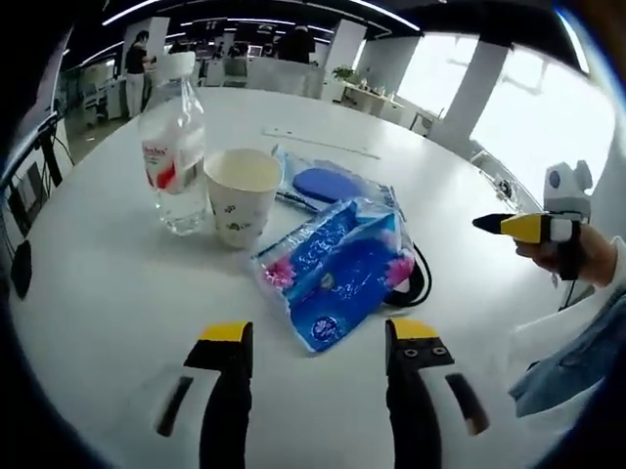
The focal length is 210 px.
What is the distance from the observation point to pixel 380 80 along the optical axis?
3754 millimetres

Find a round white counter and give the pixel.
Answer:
(117, 283)

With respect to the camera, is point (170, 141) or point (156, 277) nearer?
point (170, 141)

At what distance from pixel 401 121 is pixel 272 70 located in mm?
3109

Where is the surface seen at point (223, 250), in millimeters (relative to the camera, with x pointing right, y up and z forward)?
(-97, -18, 191)

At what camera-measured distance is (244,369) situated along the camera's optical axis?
7.3cm

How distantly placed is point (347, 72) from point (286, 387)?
153.44 inches

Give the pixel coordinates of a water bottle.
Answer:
(174, 155)

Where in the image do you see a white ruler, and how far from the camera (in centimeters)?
(317, 142), 44.1 centimeters

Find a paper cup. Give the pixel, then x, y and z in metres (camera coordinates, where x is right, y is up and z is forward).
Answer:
(242,194), at (-0.057, 0.028, 0.143)

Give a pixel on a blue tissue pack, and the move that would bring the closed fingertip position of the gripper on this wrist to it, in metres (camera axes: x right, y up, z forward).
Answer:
(337, 270), offset (0.019, 0.017, 0.056)

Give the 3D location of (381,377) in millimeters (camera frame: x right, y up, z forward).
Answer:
(56, -129, 144)

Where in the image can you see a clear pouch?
(333, 187)

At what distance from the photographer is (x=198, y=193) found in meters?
0.17

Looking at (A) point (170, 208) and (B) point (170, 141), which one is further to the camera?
(A) point (170, 208)

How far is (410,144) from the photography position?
0.73 m

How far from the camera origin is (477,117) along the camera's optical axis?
173.9 cm

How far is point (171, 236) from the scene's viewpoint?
7.11 inches

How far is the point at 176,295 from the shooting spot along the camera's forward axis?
144 millimetres

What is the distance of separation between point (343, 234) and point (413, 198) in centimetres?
25.7

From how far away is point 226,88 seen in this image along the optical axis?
2.389 ft

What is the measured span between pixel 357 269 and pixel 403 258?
0.05 metres
